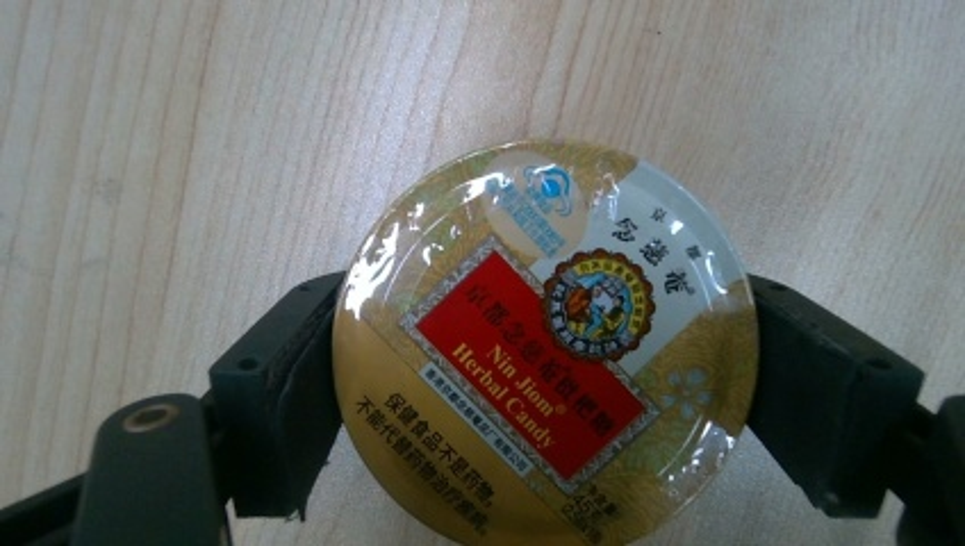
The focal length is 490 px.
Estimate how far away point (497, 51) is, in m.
0.098
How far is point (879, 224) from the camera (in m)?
0.100
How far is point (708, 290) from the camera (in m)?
0.070
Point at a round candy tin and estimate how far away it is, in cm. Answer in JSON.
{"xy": [547, 324], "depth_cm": 7.0}
